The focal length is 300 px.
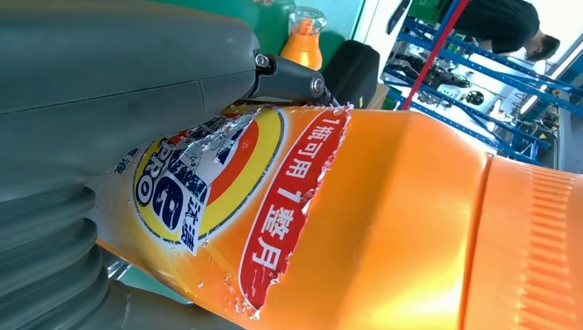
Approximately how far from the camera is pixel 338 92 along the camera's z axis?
67.6 cm

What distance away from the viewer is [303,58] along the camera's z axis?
1.538 ft
